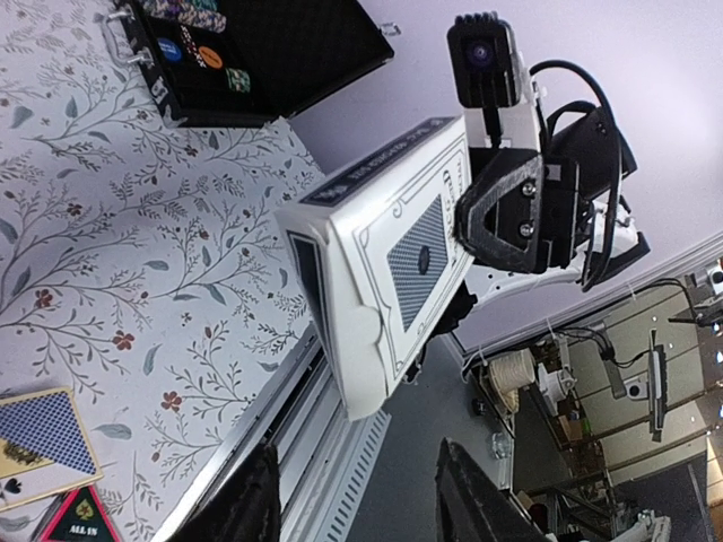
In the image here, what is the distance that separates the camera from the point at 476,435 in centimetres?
68.9

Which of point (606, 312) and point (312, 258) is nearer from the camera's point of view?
point (312, 258)

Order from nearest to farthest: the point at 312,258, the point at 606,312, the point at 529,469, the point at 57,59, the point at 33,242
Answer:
the point at 312,258
the point at 33,242
the point at 57,59
the point at 606,312
the point at 529,469

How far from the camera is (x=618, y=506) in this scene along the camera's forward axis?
228.1cm

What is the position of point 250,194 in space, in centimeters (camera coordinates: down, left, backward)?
(-9.2, 13.8, -47.7)

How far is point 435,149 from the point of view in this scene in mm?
121

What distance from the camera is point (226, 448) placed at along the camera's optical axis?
296mm

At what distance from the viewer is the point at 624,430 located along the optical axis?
3.842 meters

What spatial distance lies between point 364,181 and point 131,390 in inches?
10.33

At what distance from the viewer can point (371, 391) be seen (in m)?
0.110

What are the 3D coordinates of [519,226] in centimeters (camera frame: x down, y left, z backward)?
(-2.0, -8.2, -18.4)

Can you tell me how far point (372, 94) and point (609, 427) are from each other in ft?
17.597

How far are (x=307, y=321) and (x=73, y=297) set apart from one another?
273 mm

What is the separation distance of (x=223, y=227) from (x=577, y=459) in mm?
5668

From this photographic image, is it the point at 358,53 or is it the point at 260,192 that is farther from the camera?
the point at 358,53

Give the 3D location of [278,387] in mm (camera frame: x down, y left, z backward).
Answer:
(125, 81, -377)

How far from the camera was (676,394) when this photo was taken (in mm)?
3480

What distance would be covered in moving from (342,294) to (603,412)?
5.508m

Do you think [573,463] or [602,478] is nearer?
[602,478]

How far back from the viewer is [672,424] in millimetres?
3409

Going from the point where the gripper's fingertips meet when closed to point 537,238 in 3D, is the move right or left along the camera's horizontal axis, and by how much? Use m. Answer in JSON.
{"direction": "right", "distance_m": 0.094}

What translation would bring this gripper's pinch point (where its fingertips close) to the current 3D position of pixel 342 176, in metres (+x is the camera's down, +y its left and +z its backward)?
(-0.077, 0.004, -0.011)

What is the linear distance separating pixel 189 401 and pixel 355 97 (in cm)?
54.4

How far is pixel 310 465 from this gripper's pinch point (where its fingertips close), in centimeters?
30.8

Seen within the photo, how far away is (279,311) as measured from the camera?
0.429 metres

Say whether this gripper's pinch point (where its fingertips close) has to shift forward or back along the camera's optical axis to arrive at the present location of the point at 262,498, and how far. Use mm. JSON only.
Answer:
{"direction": "back", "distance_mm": 19}

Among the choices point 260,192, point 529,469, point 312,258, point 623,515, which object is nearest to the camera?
point 312,258
